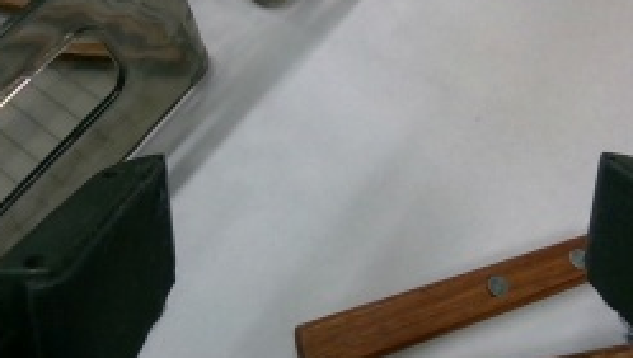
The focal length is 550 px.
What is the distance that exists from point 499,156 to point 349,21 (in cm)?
8.0

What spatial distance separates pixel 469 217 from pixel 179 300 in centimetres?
9.8

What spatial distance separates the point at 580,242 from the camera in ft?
0.55

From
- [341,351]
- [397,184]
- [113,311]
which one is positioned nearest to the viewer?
[113,311]

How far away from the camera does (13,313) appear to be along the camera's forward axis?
6.4cm

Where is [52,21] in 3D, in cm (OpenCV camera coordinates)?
(-6.6, -3.9, 13.7)

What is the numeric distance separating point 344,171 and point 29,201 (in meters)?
0.10

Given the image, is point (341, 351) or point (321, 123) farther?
point (321, 123)

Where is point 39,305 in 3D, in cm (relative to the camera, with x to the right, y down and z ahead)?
(-3.0, 1.4, 6.2)

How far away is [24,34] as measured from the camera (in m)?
0.13

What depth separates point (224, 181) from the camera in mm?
193

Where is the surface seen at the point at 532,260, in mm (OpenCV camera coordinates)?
(66, 25, 166)

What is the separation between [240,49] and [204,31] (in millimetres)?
18

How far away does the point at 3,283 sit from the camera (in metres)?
0.06

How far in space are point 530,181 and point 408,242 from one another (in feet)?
0.16

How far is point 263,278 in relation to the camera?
17.9cm

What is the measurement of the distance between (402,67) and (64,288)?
166 mm

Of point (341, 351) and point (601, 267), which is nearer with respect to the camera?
point (601, 267)

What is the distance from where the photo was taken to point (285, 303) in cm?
17.6

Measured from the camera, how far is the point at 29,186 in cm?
16.5

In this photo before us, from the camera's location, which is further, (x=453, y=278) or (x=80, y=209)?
(x=453, y=278)

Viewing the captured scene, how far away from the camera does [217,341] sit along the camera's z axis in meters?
0.17

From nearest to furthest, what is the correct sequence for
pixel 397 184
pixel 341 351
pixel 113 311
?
pixel 113 311 → pixel 341 351 → pixel 397 184
